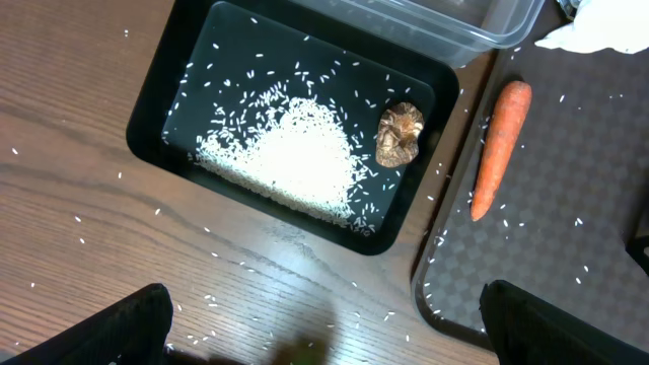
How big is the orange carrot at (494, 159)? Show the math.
Physical size ≈ 13.5 cm
Edge pixels: (474, 220), (520, 83)
Apparent size = √((520 − 474)² + (220 − 83)²) = 145 px
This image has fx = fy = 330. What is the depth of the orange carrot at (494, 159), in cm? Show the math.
Distance = focal length × physical size ÷ apparent size = 330 × 13.5 ÷ 145 = 30.7 cm
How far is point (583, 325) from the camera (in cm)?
6.6
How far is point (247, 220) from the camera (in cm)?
34.5
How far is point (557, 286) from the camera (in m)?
0.329
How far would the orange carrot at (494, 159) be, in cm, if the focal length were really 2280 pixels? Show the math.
Distance = focal length × physical size ÷ apparent size = 2280 × 13.5 ÷ 145 = 212.3 cm
